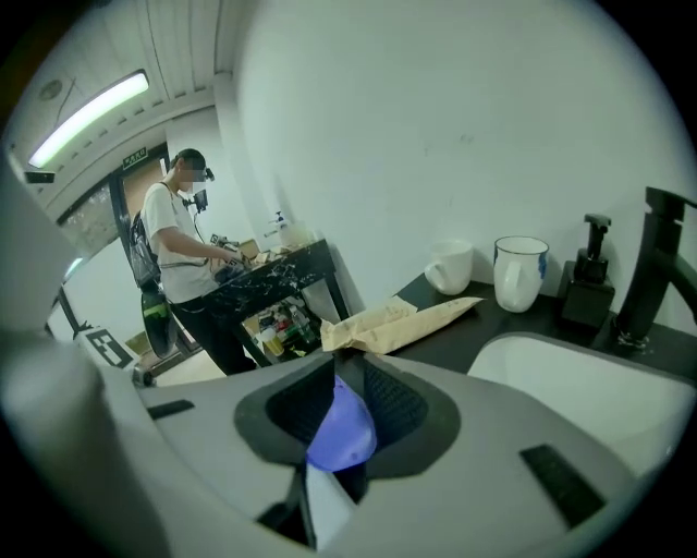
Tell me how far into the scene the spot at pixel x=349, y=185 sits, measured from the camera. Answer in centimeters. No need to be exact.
approx. 44cm

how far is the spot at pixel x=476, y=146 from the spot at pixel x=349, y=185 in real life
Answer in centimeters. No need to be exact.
approx. 34cm

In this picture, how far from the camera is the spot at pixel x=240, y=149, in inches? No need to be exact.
approx. 47in

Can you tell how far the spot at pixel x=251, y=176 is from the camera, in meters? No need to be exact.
approx. 1.30m

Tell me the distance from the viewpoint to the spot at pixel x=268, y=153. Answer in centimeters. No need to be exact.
approx. 83cm

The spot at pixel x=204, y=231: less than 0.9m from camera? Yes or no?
no

